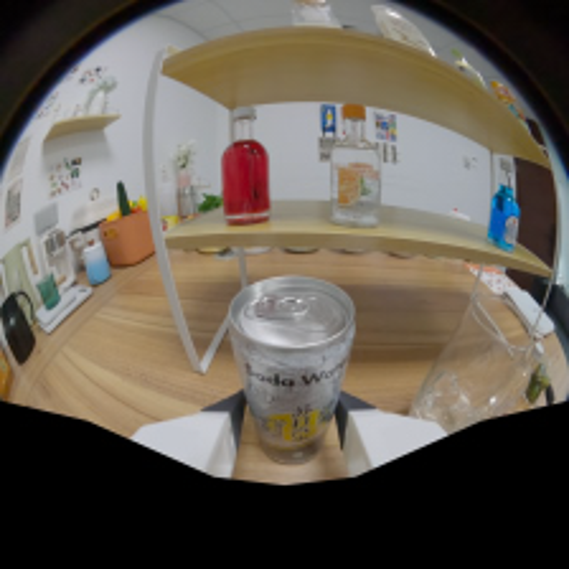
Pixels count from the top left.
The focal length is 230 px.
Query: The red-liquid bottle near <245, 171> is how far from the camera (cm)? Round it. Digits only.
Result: 15
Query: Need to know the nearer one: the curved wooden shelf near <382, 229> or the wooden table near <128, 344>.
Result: curved wooden shelf
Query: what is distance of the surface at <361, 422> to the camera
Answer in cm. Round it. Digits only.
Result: 8
